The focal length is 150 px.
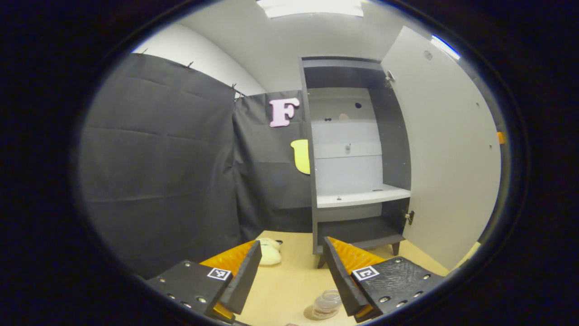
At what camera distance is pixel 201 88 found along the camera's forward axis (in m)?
0.96

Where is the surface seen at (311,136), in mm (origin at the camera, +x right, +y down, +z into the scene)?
(71, -100, 441)

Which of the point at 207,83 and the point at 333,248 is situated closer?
the point at 333,248

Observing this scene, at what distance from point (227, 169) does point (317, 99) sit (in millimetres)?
913

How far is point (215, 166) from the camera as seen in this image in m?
1.03

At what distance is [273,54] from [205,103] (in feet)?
7.70

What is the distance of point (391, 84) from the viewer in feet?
1.28

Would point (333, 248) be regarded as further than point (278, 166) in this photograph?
No

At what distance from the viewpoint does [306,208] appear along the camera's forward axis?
3.429 feet

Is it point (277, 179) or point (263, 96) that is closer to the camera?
point (277, 179)

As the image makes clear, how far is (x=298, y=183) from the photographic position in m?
1.09

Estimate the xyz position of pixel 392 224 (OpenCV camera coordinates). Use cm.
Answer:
(47.6, 31.3, 48.4)

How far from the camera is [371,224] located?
21.42 inches

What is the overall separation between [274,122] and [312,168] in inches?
39.91

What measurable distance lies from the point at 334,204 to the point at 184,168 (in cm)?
89.9

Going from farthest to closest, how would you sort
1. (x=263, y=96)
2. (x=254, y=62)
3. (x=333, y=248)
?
(x=254, y=62) → (x=263, y=96) → (x=333, y=248)

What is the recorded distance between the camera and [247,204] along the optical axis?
45.09 inches

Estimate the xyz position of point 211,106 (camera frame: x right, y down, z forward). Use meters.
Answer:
(-0.694, -0.596, 1.080)

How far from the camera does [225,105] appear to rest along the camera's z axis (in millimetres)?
1245

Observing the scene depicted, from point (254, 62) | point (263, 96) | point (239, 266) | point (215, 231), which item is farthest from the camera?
point (254, 62)

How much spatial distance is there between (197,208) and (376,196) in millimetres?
1006

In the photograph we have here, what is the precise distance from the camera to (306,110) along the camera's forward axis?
17.44 inches

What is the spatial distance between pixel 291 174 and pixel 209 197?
65.4 cm
